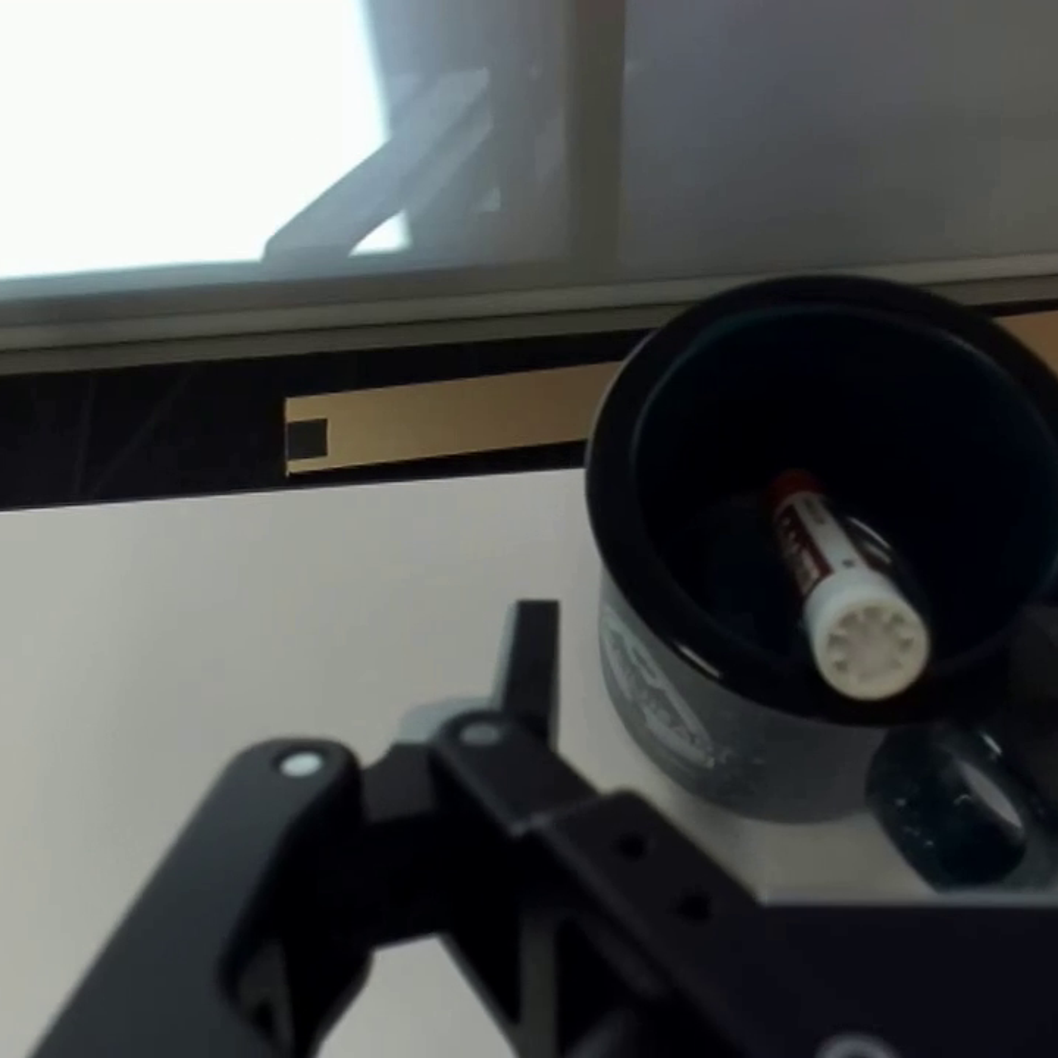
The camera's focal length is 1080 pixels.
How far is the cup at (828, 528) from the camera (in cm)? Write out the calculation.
Actual span ≈ 12.7 cm
Endpoints: (659, 766), (981, 314)
Span in pixels = √((981 − 659)² + (766 − 314)²) = 555 px
Depth = focal length × actual span / span in pixels = 1080 × 12.7 / 555 = 24.7 cm
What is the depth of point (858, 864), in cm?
26.6
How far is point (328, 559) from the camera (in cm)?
30.2
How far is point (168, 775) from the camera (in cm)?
27.2
